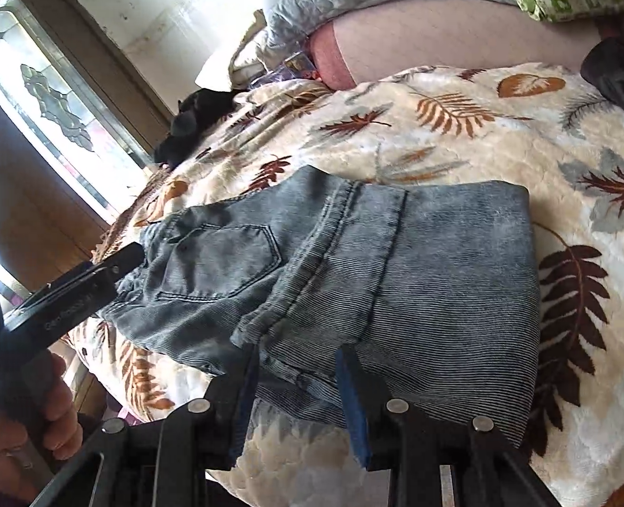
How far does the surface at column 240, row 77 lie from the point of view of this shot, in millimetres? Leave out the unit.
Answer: 707
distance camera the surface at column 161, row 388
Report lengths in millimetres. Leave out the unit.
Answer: 238
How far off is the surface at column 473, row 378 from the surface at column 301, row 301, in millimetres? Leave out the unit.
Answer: 123
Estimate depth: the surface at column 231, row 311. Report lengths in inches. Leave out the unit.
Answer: 8.7
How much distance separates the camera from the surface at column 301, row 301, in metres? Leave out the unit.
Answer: 0.199
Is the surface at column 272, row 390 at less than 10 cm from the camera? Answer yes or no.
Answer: no
